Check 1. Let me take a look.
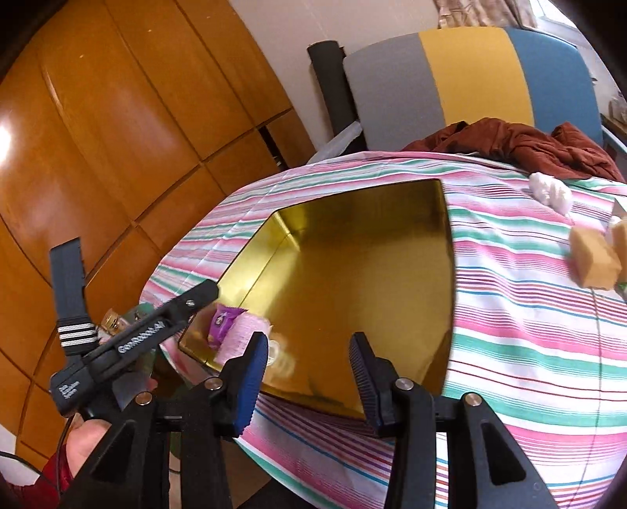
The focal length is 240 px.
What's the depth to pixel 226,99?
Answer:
35.0 in
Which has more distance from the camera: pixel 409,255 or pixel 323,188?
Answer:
pixel 323,188
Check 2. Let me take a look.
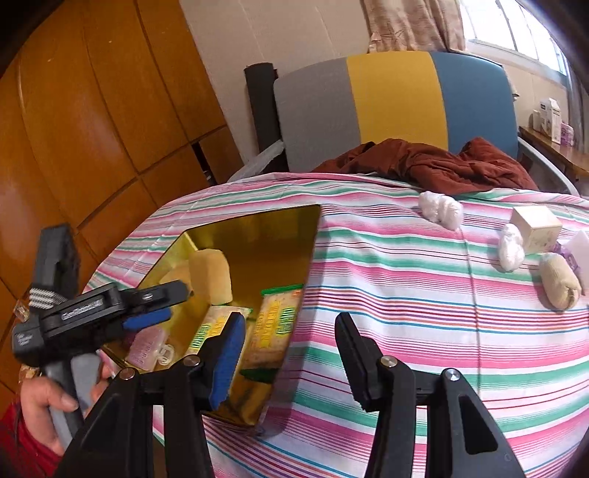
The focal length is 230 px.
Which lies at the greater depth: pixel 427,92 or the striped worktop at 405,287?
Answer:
pixel 427,92
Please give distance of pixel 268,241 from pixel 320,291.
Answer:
5.7 in
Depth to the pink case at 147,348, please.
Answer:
8.7 in
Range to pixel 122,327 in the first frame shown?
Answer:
14.4 in
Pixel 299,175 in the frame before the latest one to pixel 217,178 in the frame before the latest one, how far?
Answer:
20.1 in
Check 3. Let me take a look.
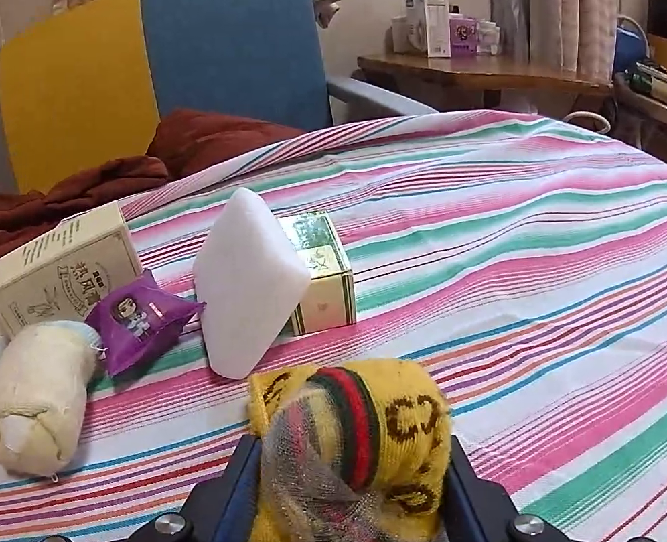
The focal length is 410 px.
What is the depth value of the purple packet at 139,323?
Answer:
7.0 in
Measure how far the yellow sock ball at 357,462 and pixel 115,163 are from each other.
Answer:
14.4 in
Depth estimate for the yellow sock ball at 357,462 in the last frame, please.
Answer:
3.3 in
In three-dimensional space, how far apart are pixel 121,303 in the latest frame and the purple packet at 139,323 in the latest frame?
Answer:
0.6 in
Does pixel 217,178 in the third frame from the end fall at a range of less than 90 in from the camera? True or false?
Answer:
true
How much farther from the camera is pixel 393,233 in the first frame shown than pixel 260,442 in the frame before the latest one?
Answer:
6.2 in
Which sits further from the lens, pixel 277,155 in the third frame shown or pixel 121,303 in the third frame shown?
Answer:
pixel 277,155 in the third frame shown
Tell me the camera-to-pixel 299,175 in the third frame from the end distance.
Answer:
25.0 in
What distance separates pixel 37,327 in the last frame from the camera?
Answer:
6.0 in
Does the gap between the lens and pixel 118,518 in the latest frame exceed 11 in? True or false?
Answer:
false
